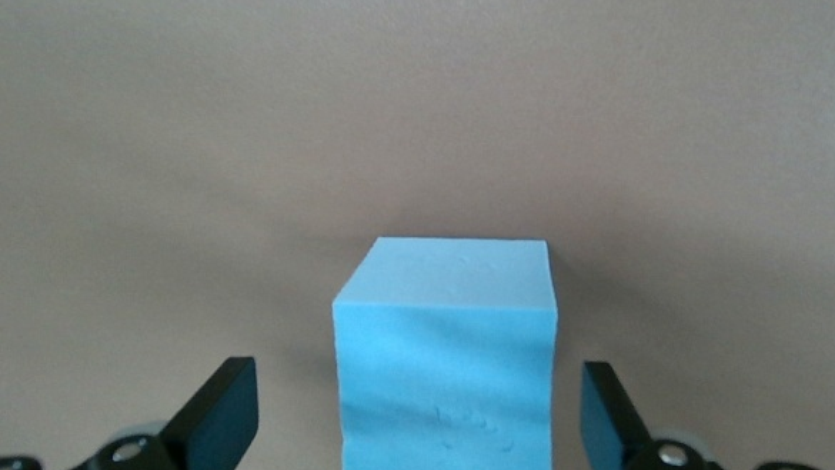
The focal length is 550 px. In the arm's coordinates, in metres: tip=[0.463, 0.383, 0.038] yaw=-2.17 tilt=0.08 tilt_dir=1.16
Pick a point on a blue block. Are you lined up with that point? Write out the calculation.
Blue block: pixel (446, 325)
Spot straight below the gripper: (424, 372)
Gap right in the picture ≈ 0.009 m
Gap up in the picture ≈ 0.024 m
Picture right, in the arm's axes = (cos(yaw), sin(yaw)) = (cos(-2.17), sin(-2.17)) = (-0.564, -0.826)
Picture up, in the arm's axes = (-sin(yaw), cos(yaw)) = (0.826, -0.564)
Move = gap right * picture right + gap up * picture up = 0.009 * (-0.564, -0.826) + 0.024 * (0.826, -0.564) = (0.015, -0.021) m
Target = tip + move = (0.463, 0.383) + (0.015, -0.021) = (0.478, 0.362) m
Distance to move = sqrt(0.015^2 + (-0.021)^2) = 0.026 m
Lined up (within 0.02 m)? 0.026 >= 0.02, so no
